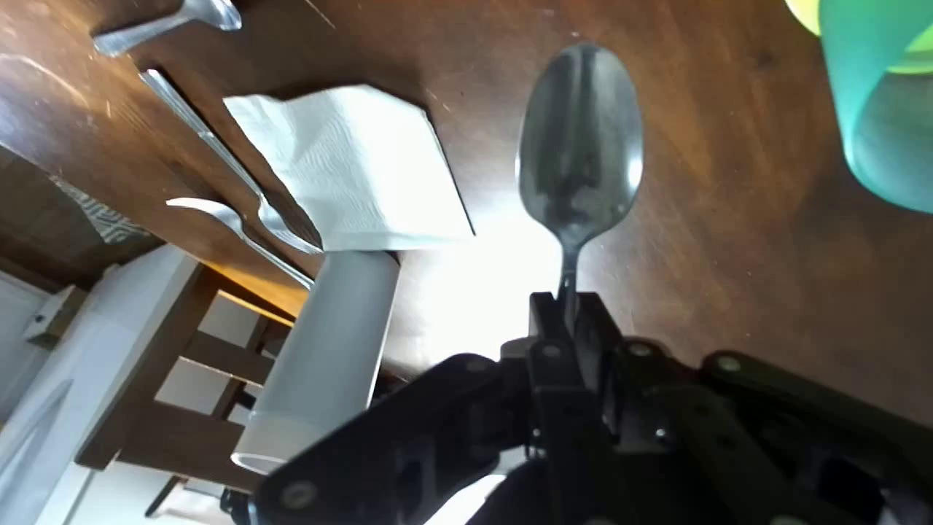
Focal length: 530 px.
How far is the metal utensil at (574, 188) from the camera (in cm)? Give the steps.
Real span ≈ 3.6 cm
Edges: (518, 178), (633, 199)
Apparent span = √((633 - 518)² + (199 - 178)²) = 117 px
Depth = focal length · real span / apparent span = 530 · 3.6 / 117 = 16.3 cm
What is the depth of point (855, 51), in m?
0.139
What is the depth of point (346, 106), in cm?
35.6
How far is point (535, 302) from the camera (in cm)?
16.1
